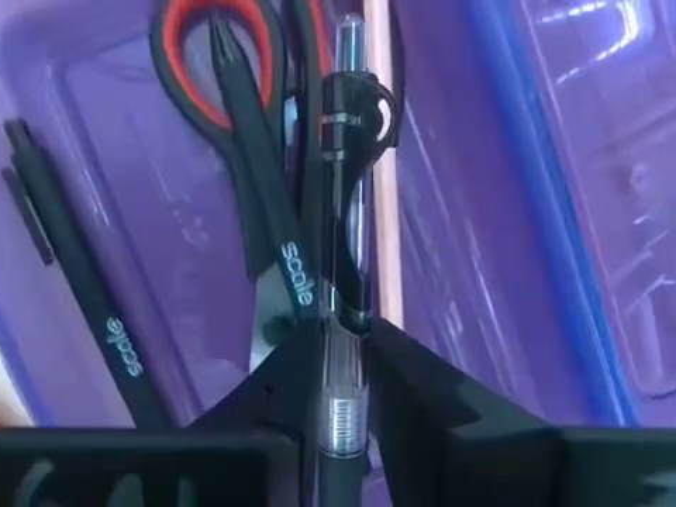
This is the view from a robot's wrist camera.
<question>gripper left or right of the red-handled scissors at pixel (213,54)?
a: right
b: left</question>
<answer>a</answer>
<question>How do I get the black pen at pixel (341,211) to the location of the red-handled scissors at pixel (213,54)? Answer in camera directions: left/right, up/down, forward/back.
a: right 3.4 centimeters, down 4.9 centimeters and forward 3.5 centimeters
b: right 3.4 centimeters, up 4.9 centimeters and forward 3.5 centimeters
c: left 3.4 centimeters, down 4.9 centimeters and forward 3.5 centimeters
d: left 3.4 centimeters, up 4.9 centimeters and forward 3.5 centimeters</question>
<answer>d</answer>
<question>For the red-handled scissors at pixel (213,54), the stationary target, which direction must the barrel at pixel (337,368) be moved horizontally in the image?
a: left
b: right</question>
<answer>a</answer>
